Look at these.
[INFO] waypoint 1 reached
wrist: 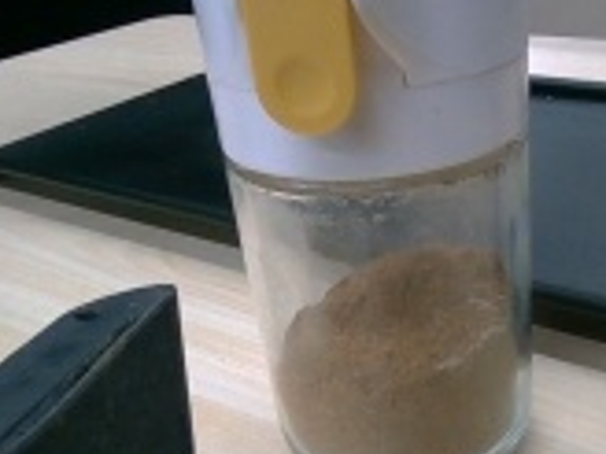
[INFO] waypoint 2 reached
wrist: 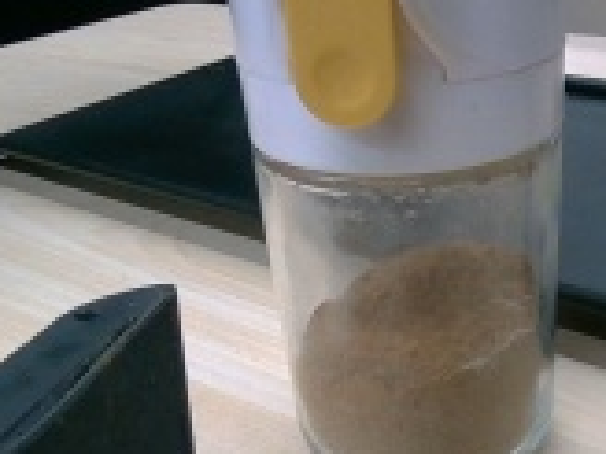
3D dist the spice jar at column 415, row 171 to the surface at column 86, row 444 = 9.4 cm
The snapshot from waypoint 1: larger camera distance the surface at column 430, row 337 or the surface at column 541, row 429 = the surface at column 541, row 429
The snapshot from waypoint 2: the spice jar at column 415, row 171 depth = 15.6 cm
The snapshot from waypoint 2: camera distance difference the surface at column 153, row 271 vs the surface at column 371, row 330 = 15.6 cm
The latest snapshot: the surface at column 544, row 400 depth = 19.9 cm
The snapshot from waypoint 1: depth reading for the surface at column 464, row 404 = 18.7 cm
